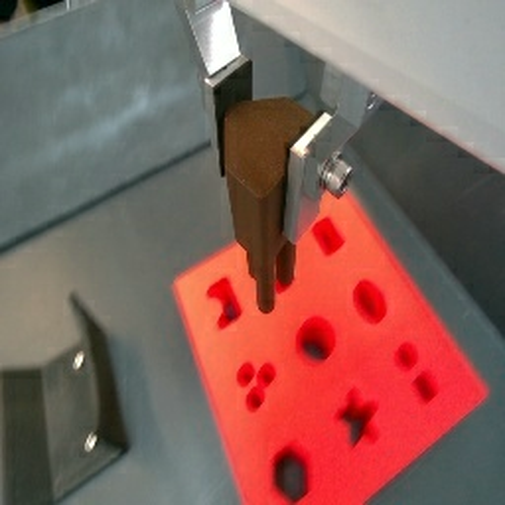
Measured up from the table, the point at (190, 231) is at 0 cm.
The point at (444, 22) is 31 cm above the table.
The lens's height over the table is 35 cm.
